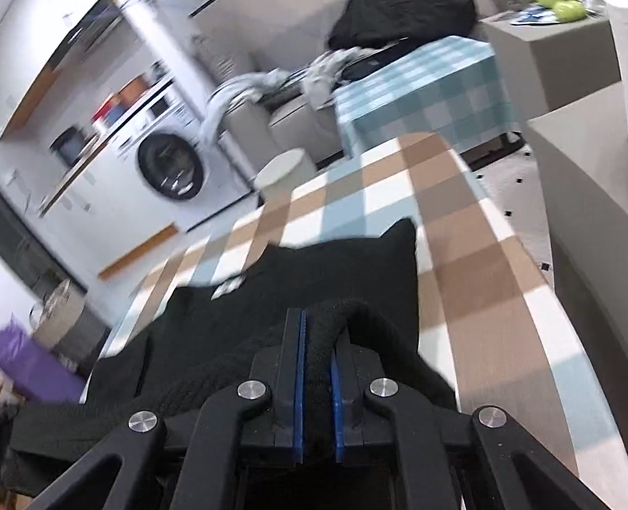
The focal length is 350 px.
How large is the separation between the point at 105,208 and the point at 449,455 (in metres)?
3.27

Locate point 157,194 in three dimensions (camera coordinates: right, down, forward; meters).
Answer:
(-1.186, -0.448, 2.436)

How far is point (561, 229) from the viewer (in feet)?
1.09

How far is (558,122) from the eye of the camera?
0.28 m

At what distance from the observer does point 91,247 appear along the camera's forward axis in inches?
116.96

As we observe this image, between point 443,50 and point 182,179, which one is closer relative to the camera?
point 443,50

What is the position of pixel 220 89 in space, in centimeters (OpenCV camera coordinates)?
(-56.5, -98.7, 188.3)

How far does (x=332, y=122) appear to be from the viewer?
1.90 meters

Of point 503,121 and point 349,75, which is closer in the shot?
point 503,121

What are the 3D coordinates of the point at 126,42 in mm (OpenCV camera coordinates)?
(-1714, -1908, 2414)

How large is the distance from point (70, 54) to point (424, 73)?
3028 millimetres

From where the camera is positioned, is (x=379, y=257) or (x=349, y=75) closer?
(x=379, y=257)

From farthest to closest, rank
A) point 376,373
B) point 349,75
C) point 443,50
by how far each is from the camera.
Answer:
point 349,75, point 443,50, point 376,373

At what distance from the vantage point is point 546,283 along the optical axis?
236mm

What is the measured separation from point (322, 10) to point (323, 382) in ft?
10.41

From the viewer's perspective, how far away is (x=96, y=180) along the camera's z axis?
2.53 meters

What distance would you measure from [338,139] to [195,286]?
163.9 centimetres

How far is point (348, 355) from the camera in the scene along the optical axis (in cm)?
9.8

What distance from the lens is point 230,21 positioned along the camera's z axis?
2489mm

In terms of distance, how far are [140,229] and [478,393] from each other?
10.202 ft

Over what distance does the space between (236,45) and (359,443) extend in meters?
2.97

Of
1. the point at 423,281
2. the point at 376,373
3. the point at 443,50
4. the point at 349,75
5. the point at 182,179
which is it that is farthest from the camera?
the point at 182,179

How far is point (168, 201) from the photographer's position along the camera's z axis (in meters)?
2.56
